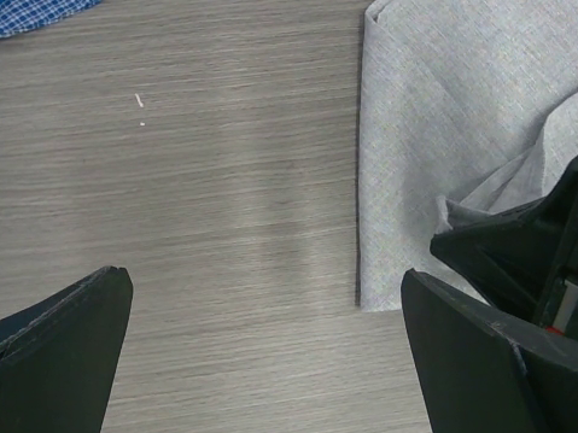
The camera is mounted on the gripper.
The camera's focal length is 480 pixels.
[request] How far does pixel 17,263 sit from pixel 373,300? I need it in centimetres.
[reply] 25.6 centimetres
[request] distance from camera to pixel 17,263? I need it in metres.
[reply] 0.331 metres
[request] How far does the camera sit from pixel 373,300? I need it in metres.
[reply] 0.343 metres
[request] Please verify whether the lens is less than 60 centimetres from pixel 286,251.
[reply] yes
